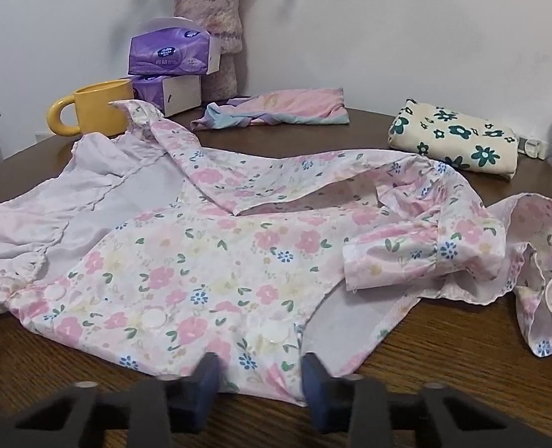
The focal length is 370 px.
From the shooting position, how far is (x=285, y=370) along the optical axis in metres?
0.16

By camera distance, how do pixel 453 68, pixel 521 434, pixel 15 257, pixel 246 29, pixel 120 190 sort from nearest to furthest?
pixel 521 434
pixel 15 257
pixel 120 190
pixel 453 68
pixel 246 29

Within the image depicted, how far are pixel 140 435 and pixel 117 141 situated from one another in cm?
40.6

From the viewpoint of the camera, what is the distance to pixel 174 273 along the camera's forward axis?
22.6 cm

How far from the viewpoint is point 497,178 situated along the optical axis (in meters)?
0.41

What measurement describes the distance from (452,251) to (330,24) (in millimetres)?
597

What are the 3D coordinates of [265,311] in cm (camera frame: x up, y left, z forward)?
(-4.7, 0.6, 19.8)

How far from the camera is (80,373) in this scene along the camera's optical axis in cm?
16.2

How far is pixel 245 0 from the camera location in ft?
2.22

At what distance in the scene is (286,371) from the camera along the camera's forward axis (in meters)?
0.16

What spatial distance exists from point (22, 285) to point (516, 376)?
0.31m

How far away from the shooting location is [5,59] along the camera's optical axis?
3.760 feet

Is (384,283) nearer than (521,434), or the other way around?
(521,434)

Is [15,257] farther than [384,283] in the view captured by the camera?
Yes

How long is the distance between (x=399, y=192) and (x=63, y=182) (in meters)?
0.32

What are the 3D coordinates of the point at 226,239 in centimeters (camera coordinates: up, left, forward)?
(-1.0, 3.4, 25.6)

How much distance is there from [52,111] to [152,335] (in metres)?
0.49

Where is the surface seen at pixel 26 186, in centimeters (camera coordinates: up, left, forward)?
(5.5, 30.0, 38.0)

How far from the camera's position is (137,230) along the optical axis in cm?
24.9

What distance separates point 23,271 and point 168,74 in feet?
1.44

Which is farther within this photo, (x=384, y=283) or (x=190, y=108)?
(x=190, y=108)

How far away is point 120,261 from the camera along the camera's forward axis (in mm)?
228

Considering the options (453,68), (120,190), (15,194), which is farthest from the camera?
(453,68)
